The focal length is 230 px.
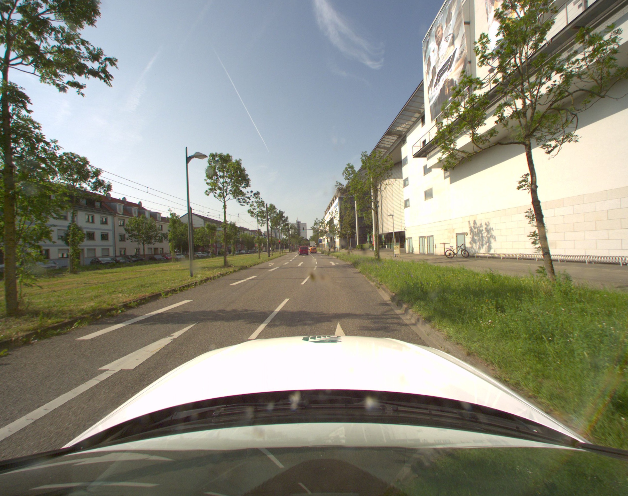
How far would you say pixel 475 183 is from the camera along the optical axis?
1954 centimetres

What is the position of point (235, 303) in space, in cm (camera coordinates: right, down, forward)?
(-220, 150, 622)

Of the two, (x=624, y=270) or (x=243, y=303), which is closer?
(x=243, y=303)

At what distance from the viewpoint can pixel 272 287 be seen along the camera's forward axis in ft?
28.5

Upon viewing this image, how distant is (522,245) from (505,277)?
11326 millimetres

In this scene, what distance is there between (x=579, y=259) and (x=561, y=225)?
2049mm

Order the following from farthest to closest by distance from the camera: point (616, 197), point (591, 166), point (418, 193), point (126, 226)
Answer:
1. point (126, 226)
2. point (418, 193)
3. point (591, 166)
4. point (616, 197)

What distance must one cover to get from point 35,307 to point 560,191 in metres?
21.7

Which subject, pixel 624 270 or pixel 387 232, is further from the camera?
pixel 387 232

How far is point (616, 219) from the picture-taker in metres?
10.8

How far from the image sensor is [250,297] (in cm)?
705

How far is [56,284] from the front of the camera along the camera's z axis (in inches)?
419

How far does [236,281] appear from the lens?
10558 millimetres

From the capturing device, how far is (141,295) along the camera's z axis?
6993mm

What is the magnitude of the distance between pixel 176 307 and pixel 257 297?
2090 millimetres

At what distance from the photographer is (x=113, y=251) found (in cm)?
4627

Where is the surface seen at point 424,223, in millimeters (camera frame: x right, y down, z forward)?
(12695, -2761, 28155)

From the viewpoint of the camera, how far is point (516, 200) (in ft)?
51.9

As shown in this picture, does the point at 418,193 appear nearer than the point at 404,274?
No

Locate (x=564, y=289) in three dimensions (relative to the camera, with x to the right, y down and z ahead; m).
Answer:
(5.44, 0.94, 5.19)

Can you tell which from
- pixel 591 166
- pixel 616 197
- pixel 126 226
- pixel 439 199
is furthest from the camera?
pixel 126 226

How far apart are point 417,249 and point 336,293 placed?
85.0ft

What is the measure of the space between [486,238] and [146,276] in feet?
76.5
